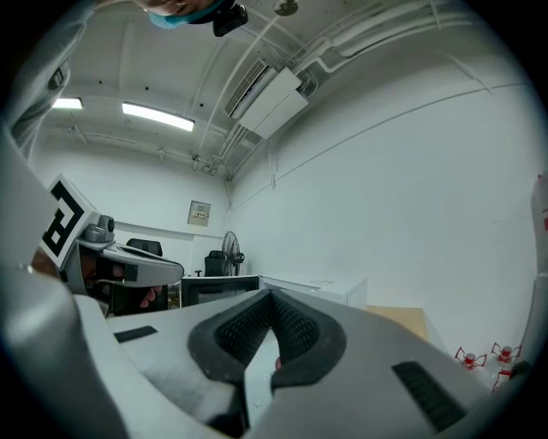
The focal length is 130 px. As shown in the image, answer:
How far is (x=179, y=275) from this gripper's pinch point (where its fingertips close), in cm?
12.6

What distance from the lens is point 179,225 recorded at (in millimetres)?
2348

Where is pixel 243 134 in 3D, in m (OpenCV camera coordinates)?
(-0.538, -1.525, 1.987)

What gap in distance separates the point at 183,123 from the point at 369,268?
2682 mm

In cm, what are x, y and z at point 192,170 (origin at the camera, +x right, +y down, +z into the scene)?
(-193.9, -120.4, 264.1)

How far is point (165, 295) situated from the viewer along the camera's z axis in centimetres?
89.4

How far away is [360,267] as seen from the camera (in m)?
0.795

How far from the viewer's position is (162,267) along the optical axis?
0.120m

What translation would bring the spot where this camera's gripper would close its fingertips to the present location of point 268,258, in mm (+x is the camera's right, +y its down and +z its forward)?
(-67, 422, 1494)

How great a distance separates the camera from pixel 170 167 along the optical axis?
7.679 feet

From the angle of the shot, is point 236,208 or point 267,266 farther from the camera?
point 236,208

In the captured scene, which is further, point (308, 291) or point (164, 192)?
point (164, 192)

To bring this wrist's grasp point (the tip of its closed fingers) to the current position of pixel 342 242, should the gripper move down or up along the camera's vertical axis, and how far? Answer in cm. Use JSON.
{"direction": "down", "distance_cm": 11.4}

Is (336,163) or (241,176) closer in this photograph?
(336,163)

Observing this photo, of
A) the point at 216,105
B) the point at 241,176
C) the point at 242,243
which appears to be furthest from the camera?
the point at 241,176

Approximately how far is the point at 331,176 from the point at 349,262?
2.539 ft

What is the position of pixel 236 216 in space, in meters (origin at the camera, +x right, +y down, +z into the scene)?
(-0.771, -0.094, 2.590)

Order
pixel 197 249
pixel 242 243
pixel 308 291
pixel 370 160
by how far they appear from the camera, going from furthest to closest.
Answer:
pixel 197 249, pixel 242 243, pixel 370 160, pixel 308 291

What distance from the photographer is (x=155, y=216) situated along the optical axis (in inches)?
81.52

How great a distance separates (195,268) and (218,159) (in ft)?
7.892

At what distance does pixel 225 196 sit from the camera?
307.3cm

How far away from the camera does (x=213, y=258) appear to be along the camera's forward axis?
2541 mm

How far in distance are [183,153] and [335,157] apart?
2849 millimetres

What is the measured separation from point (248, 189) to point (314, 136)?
1.475 m

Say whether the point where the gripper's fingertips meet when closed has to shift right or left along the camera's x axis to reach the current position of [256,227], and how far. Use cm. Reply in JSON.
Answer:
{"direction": "left", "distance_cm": 26.4}

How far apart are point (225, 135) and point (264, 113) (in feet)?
3.289

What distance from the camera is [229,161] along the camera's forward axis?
2.709 metres
